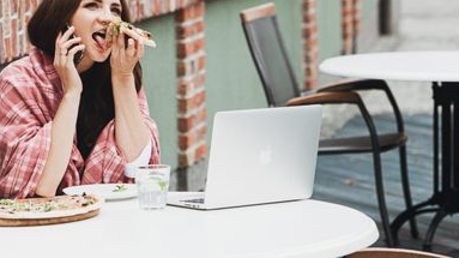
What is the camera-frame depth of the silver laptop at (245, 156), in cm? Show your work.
Edges: (167, 194), (314, 182)
True span across the view ≈ 36.5 cm
Span in pixels = sqrt((314 - 167)^2 + (194 - 182)^2) = 147 px
Focal length ≈ 1680 px
Depth = focal length * true span / span in pixels = 1680 * 36.5 / 147 = 417.1 cm
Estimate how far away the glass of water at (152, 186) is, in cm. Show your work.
Edges: (152, 164), (152, 209)
True span across the view ≈ 11.2 cm
Span in pixels = 209 - 164 = 45 px
Depth = focal length * true span / span in pixels = 1680 * 11.2 / 45 = 418.1 cm
